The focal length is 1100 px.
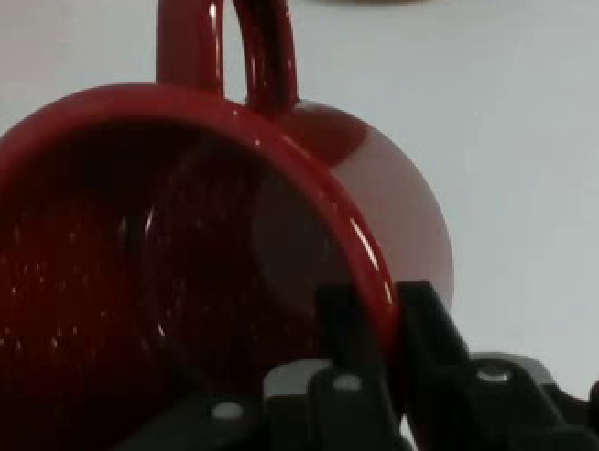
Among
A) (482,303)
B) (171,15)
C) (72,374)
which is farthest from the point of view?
(482,303)

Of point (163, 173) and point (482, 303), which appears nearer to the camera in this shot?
point (163, 173)

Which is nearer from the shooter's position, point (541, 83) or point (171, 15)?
point (171, 15)

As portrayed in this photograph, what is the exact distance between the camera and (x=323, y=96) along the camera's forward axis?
39.9cm

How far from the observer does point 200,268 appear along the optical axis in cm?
26.2

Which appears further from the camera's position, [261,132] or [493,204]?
[493,204]

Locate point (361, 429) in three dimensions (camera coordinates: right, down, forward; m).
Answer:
(0.007, 0.024, 0.131)

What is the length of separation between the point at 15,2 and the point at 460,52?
166 millimetres

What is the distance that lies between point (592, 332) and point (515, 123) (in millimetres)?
76

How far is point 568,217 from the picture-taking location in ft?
1.273

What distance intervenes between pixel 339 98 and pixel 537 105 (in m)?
0.068

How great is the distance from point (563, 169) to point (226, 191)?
17.2cm

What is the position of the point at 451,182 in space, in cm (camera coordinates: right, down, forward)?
(5.3, -1.5, 39.2)

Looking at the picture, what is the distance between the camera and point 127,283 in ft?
0.846

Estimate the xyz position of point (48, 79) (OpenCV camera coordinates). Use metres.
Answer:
(-0.093, -0.054, 0.405)

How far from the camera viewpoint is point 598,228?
0.387 meters

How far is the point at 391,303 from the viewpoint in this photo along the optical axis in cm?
18.1

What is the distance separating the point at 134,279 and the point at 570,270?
0.179 metres

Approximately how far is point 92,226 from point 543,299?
188 millimetres

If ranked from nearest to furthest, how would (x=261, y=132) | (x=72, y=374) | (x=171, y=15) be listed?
1. (x=261, y=132)
2. (x=171, y=15)
3. (x=72, y=374)

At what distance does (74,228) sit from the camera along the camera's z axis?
0.241 meters

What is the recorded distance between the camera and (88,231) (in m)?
0.245

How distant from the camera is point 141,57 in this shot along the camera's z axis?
407mm
